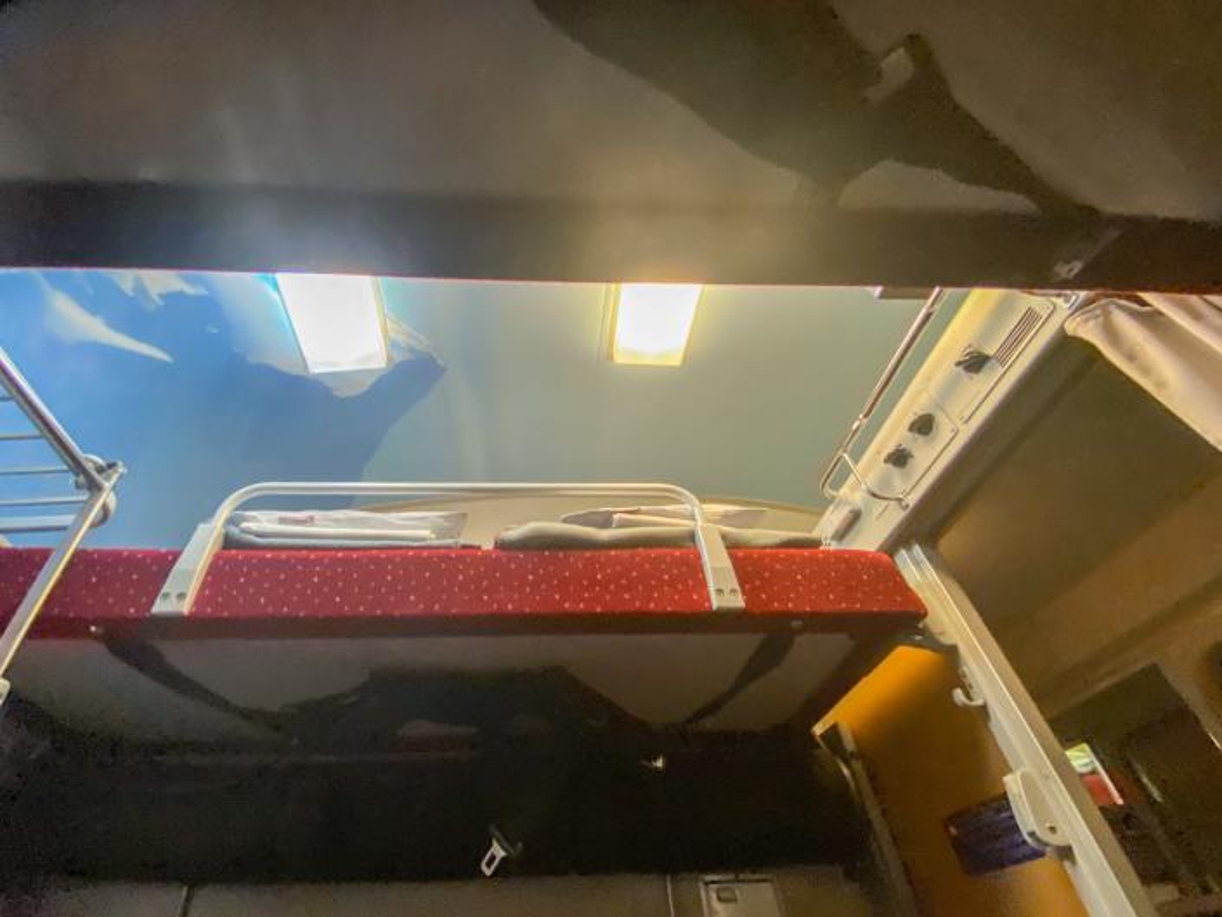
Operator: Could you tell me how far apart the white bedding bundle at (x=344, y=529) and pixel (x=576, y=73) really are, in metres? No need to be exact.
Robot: 0.90 m
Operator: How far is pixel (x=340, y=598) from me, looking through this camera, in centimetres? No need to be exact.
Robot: 132 cm
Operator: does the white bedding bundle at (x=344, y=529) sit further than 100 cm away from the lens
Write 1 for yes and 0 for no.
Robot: 1
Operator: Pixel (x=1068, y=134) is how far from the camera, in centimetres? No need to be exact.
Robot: 86 cm
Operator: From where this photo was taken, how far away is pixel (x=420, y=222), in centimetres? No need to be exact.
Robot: 83 cm
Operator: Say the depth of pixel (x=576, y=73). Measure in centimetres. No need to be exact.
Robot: 83 cm
